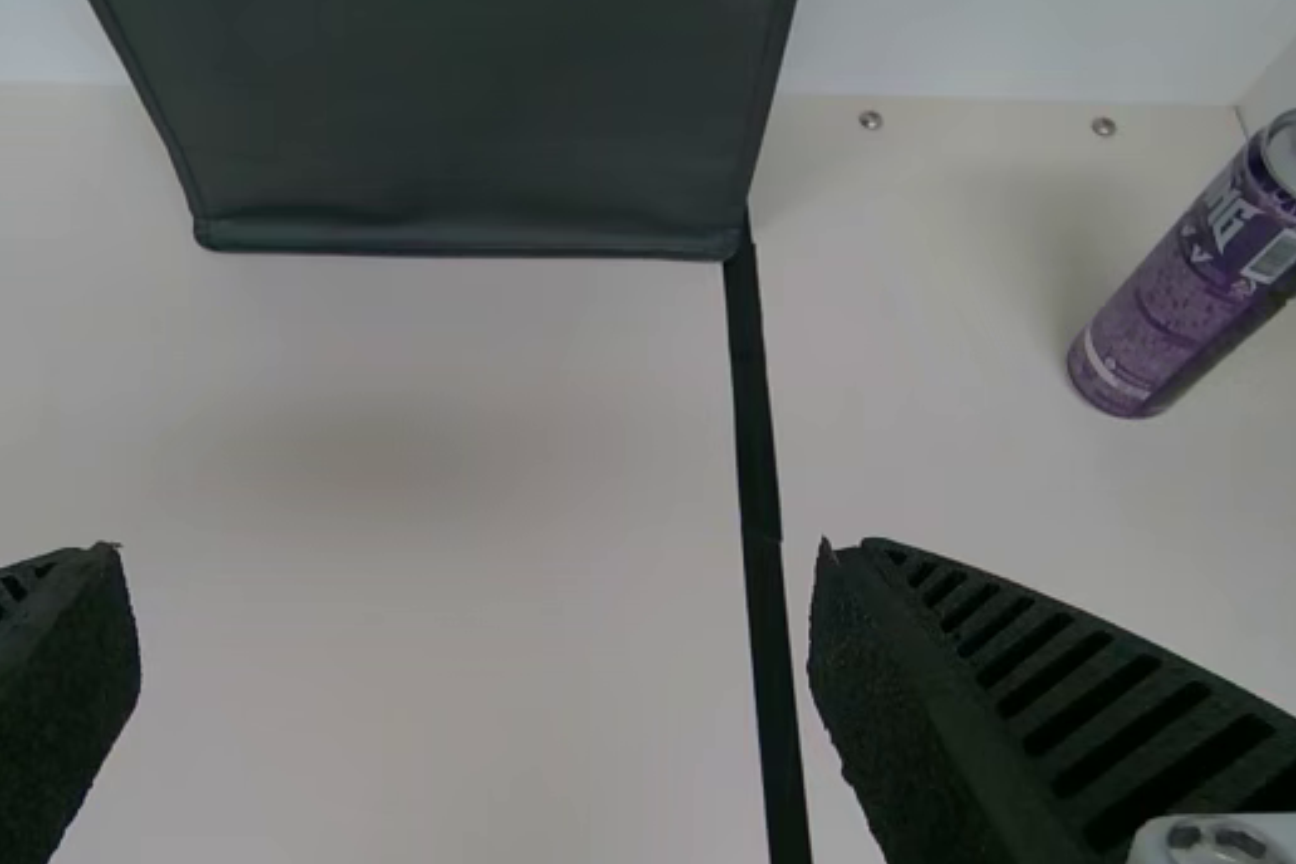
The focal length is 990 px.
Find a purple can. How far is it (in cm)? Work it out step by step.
Location: (1259, 237)
Edges: (1182, 222), (1272, 313)
Apparent size = sqrt((1272 - 1182)**2 + (313 - 222)**2) = 128 px
True size ~ 5.3 cm
Depth = focal length * true size / apparent size = 990 * 5.3 / 128 = 41.0 cm
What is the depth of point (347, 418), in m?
0.491
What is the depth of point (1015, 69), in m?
0.574
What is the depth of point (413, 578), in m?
0.456
